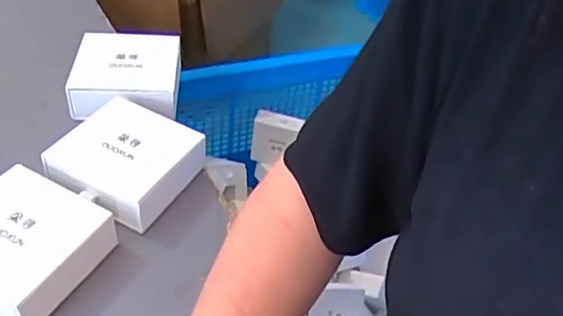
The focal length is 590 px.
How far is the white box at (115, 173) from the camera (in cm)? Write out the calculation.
Edges: (77, 126), (182, 191)
Real size ~ 9.9 cm
Apparent size = sqrt((182 - 77)**2 + (191 - 126)**2) = 123 px
Distance = focal length * real size / apparent size = 590 * 9.9 / 123 = 47.5 cm
